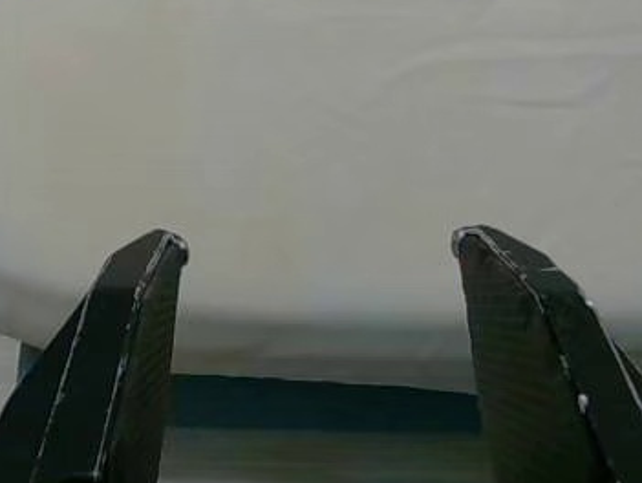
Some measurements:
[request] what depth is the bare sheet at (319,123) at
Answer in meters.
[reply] 0.275
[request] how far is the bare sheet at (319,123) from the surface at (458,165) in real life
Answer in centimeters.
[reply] 5.3
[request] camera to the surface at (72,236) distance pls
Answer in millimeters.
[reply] 264
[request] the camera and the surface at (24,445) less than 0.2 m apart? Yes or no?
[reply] Yes
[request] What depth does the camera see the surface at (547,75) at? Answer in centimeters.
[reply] 28.3
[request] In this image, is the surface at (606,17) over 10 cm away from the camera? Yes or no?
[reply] Yes
